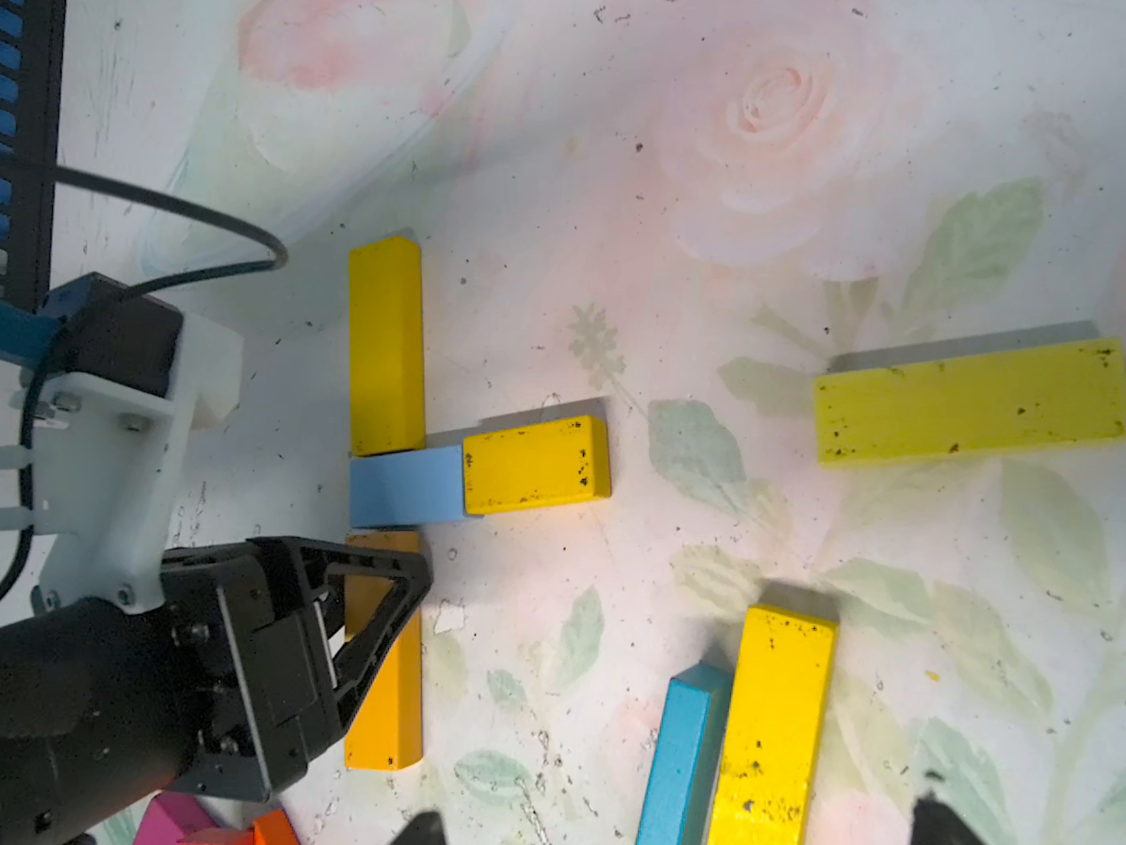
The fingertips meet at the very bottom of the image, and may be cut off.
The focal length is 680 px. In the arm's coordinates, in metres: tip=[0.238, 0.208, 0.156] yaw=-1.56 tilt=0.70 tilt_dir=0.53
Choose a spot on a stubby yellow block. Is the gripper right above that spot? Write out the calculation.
Stubby yellow block: at (784, 667)
Spot straight below the gripper: (821, 669)
Offset right in the image ≈ -0.012 m
Offset up in the image ≈ -0.001 m
Image right, in the arm's axes = (cos(yaw), sin(yaw)) = (cos(-1.56), sin(-1.56)) = (0.011, -1.000)
Image up, in the arm's axes = (-sin(yaw), cos(yaw)) = (1.000, 0.011)
Move = offset right * image right + offset up * image up = -0.012 * (0.011, -1.000) + (-0.001) * (1.000, 0.011) = (-0.001, 0.012) m
Target = tip + move = (0.238, 0.208) + (-0.001, 0.012) = (0.237, 0.220) m
Distance to move = sqrt((-0.001)^2 + 0.012^2) = 0.012 m
Lined up (within 0.02 m)? 0.012 < 0.02, so yes
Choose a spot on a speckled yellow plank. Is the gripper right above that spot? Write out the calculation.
Speckled yellow plank: at (530, 467)
Spot straight below the gripper: (821, 669)
Offset right in the image ≈ -0.108 m
Offset up in the image ≈ 0.064 m
Image right, in the arm's axes = (cos(yaw), sin(yaw)) = (cos(-1.56), sin(-1.56)) = (0.011, -1.000)
Image up, in the arm's axes = (-sin(yaw), cos(yaw)) = (1.000, 0.011)
Move = offset right * image right + offset up * image up = -0.108 * (0.011, -1.000) + 0.064 * (1.000, 0.011) = (0.063, 0.109) m
Target = tip + move = (0.238, 0.208) + (0.063, 0.109) = (0.301, 0.317) m
Distance to move = sqrt(0.063^2 + 0.109^2) = 0.126 m
Lined up (within 0.02 m)? 0.126 >= 0.02, so no
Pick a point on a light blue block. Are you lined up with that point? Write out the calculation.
Light blue block: at (404, 488)
Spot straight below the gripper: (821, 669)
Offset right in the image ≈ -0.170 m
Offset up in the image ≈ 0.058 m
Image right, in the arm's axes = (cos(yaw), sin(yaw)) = (cos(-1.56), sin(-1.56)) = (0.011, -1.000)
Image up, in the arm's axes = (-sin(yaw), cos(yaw)) = (1.000, 0.011)
Move = offset right * image right + offset up * image up = -0.170 * (0.011, -1.000) + 0.058 * (1.000, 0.011) = (0.056, 0.171) m
Target = tip + move = (0.238, 0.208) + (0.056, 0.171) = (0.294, 0.379) m
Distance to move = sqrt(0.056^2 + 0.171^2) = 0.180 m
Lined up (within 0.02 m)? 0.180 >= 0.02, so no
